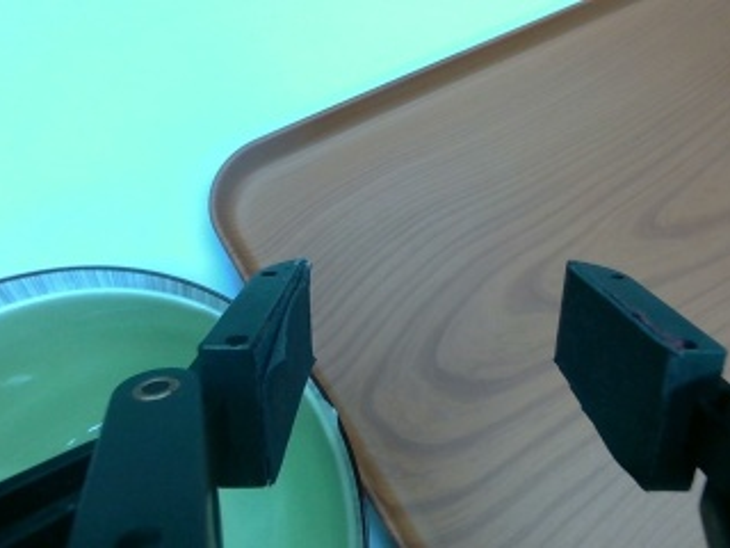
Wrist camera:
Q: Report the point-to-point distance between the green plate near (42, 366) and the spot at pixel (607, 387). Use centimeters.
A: 14.0 cm
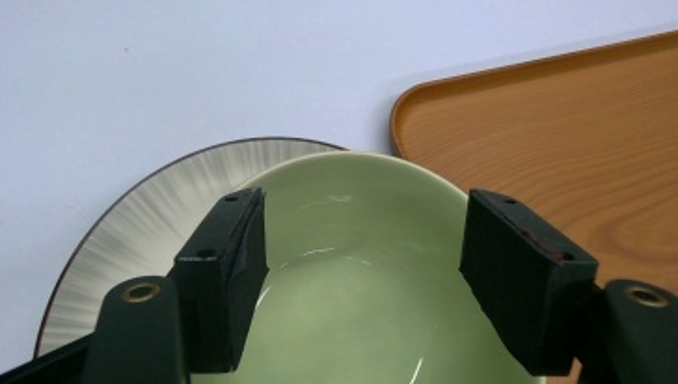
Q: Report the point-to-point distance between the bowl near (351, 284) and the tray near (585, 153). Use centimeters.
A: 17.3 cm
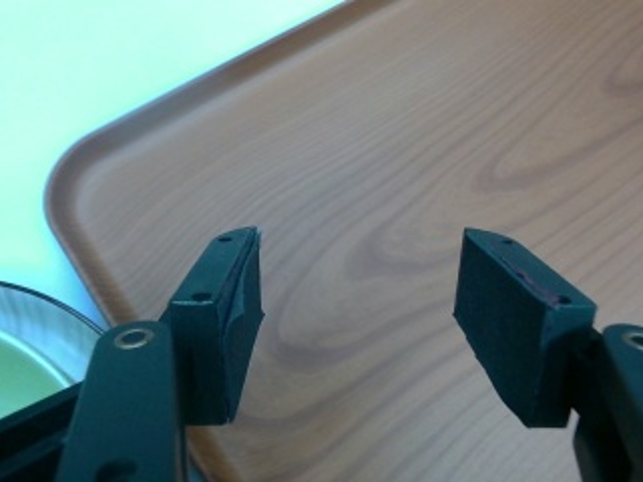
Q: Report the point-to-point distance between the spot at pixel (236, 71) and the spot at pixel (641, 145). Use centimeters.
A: 20.9 cm
